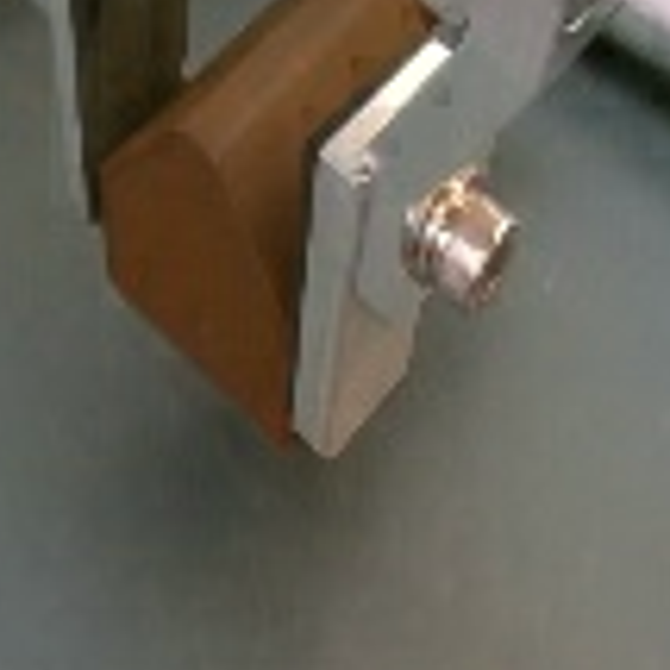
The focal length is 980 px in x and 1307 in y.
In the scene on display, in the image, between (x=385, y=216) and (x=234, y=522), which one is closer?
(x=385, y=216)

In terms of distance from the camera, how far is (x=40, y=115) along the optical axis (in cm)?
21.2

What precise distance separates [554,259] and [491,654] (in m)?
0.08

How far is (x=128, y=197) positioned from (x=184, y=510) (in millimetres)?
44

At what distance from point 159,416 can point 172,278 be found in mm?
35

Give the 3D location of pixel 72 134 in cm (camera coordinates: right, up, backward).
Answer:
(-3.8, 2.2, -13.9)

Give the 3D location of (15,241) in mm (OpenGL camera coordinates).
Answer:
(-64, 14, -190)

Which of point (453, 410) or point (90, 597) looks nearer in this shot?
point (90, 597)

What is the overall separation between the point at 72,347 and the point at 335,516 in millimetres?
54

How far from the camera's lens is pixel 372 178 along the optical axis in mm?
109

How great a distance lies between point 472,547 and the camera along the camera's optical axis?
0.17 m

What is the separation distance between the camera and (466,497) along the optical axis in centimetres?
17.4

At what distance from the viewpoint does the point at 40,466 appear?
0.16 m

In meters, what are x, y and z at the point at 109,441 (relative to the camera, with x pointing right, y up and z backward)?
(-0.039, -0.014, -0.167)

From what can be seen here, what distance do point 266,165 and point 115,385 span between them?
0.194 feet

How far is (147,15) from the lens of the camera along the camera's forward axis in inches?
5.44

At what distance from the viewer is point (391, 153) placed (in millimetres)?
109

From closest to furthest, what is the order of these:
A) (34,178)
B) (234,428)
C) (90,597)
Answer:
(90,597)
(234,428)
(34,178)

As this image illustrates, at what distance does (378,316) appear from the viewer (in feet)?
0.41

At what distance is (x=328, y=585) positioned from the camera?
160 millimetres

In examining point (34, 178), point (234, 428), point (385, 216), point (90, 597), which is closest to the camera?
point (385, 216)

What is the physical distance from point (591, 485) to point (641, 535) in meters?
0.01
